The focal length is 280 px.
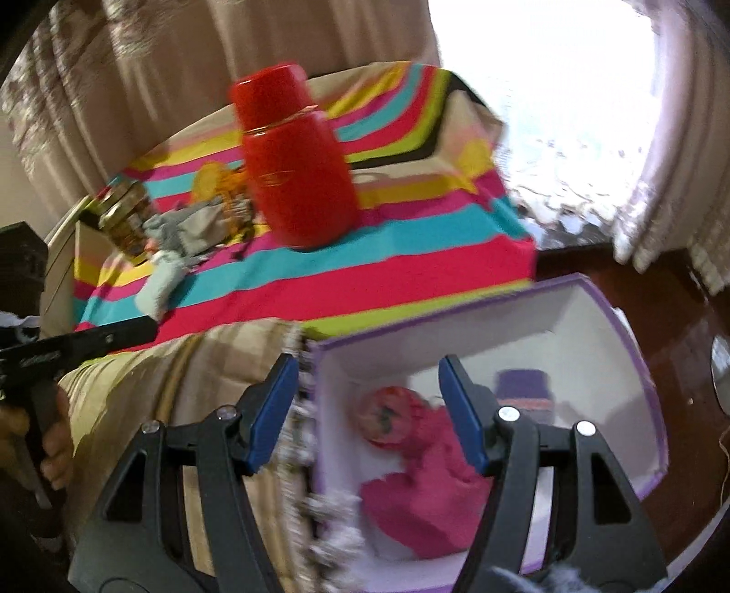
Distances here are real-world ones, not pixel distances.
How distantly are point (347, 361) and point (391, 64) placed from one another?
2.129 ft

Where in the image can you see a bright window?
(548,90)

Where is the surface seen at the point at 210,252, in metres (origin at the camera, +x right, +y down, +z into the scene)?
(-0.253, -0.057, 0.398)

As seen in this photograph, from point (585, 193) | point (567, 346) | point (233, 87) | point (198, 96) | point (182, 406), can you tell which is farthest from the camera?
point (585, 193)

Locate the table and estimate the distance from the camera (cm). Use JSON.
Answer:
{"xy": [409, 274], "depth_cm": 29.8}

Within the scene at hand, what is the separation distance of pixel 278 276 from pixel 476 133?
0.33m

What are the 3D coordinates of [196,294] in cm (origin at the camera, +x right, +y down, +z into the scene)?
(-25.0, 0.9, 35.4)

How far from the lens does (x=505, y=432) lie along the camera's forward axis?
6.7 cm

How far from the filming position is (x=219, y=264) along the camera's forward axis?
38.1 cm

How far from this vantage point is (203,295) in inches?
13.68

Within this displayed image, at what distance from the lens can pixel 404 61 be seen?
491 mm

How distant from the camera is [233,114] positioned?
1.829 ft

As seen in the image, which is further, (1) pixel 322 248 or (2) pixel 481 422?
(1) pixel 322 248

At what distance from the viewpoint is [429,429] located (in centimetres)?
26.5

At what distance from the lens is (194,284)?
14.50 inches

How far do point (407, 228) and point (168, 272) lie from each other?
35.9 centimetres

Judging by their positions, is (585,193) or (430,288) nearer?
(430,288)

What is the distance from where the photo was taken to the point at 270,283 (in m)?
0.33

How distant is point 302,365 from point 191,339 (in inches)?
4.30

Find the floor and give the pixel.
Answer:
(676, 320)

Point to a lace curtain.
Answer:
(637, 218)
